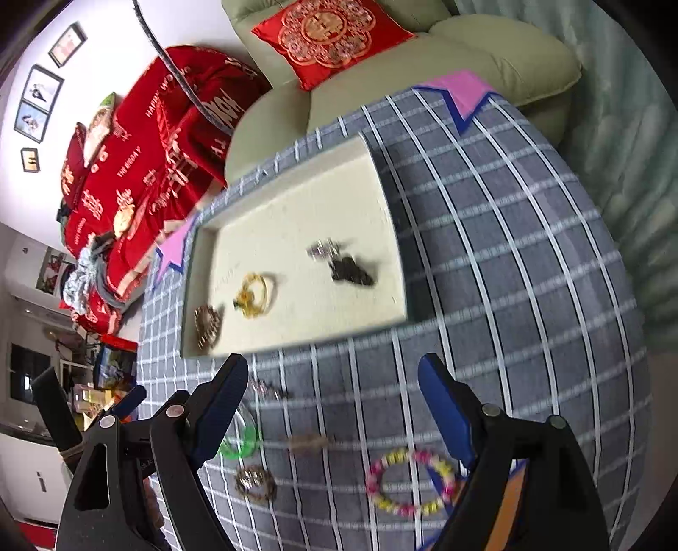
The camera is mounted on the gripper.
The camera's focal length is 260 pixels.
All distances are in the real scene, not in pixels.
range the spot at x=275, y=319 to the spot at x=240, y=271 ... 9 cm
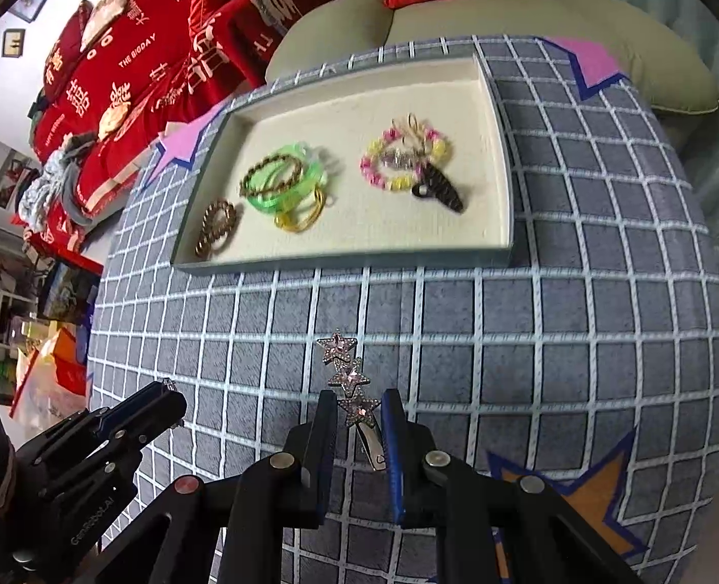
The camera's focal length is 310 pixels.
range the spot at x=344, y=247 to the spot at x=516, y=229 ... 12 cm
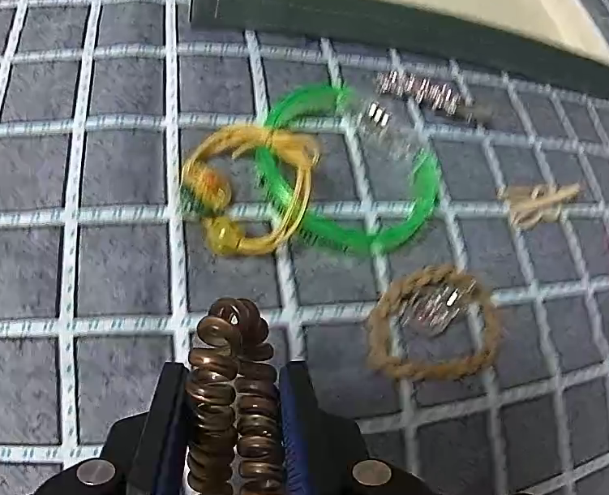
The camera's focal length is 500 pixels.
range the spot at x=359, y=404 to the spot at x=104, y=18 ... 21 cm
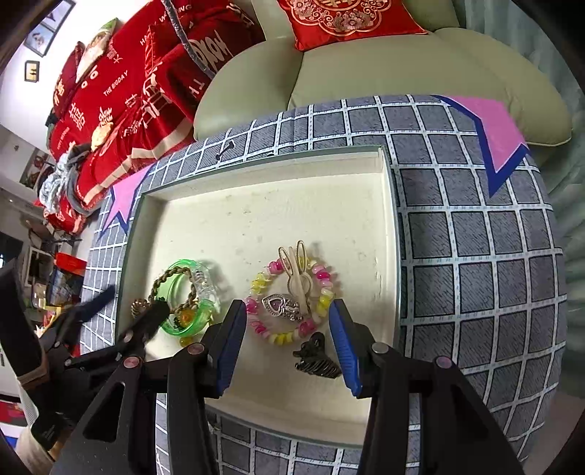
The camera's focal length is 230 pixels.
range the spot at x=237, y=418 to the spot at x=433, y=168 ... 25 cm
